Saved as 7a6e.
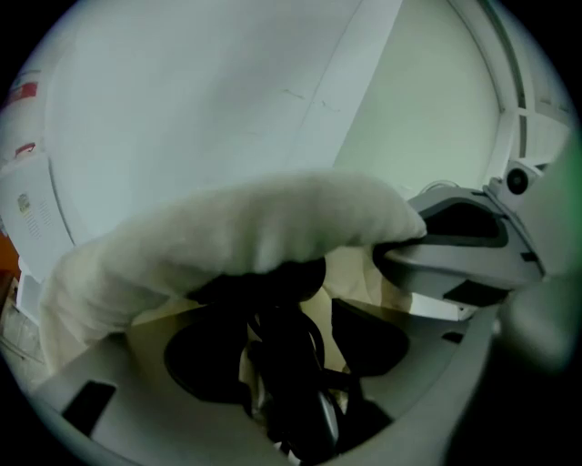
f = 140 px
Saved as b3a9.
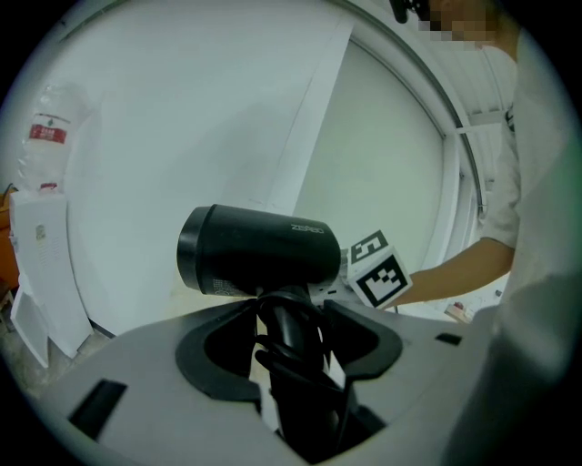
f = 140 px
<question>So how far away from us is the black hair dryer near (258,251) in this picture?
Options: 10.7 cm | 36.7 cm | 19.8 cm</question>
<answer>10.7 cm</answer>
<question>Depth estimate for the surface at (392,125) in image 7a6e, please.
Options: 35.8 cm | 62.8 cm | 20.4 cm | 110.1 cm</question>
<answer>35.8 cm</answer>
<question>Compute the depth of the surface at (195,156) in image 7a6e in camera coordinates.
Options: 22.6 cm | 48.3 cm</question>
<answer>22.6 cm</answer>
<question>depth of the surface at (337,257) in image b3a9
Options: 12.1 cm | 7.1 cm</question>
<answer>12.1 cm</answer>
